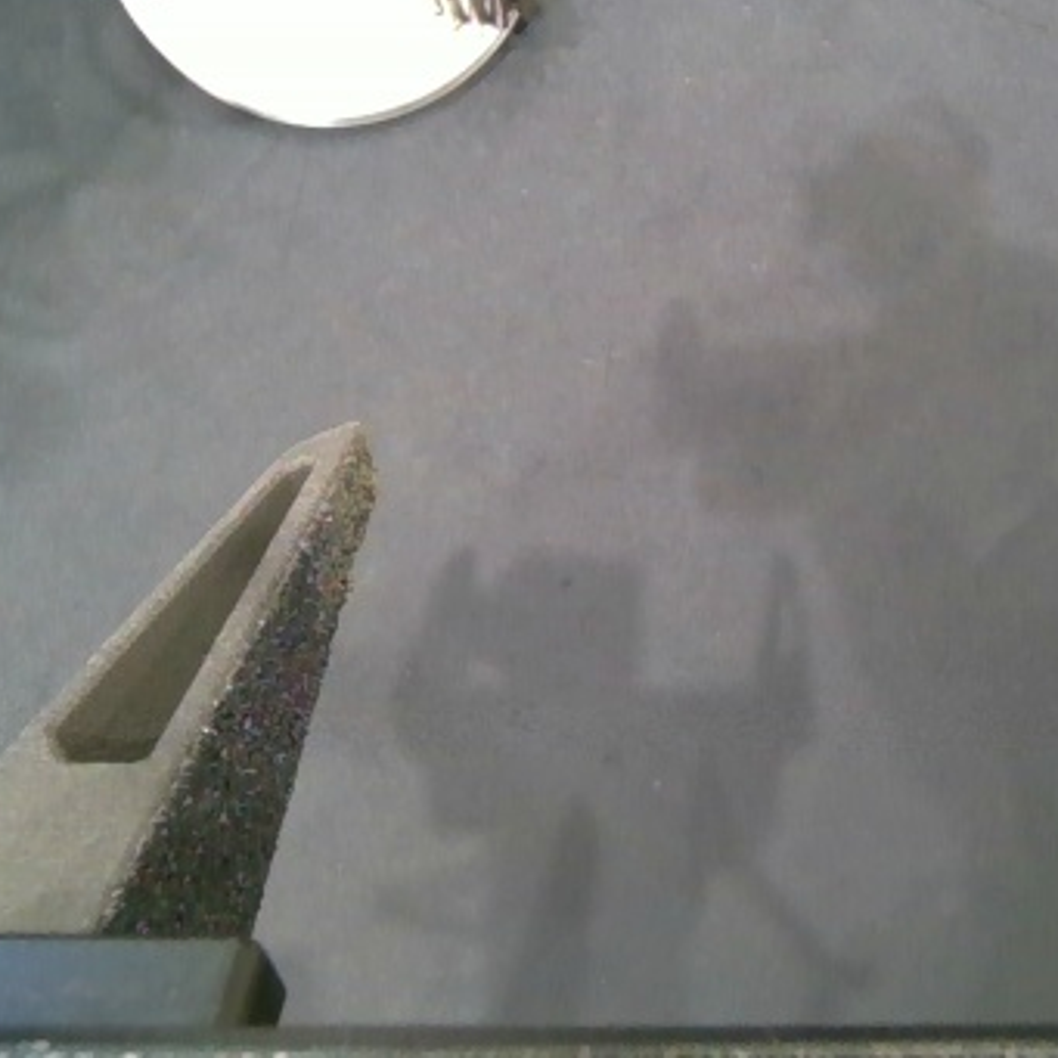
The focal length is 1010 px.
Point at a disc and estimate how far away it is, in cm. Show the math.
Position in the image: (290, 32)
Opposite edges: (144, 35), (510, 35)
Span in the image = 510 - 144 = 366 px
Actual span ~ 11.3 cm
Distance = focal length * actual span / span in the image = 1010 * 11.3 / 366 = 31.2 cm
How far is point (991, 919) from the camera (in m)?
0.33
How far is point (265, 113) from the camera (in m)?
0.31
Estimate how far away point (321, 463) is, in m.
0.12
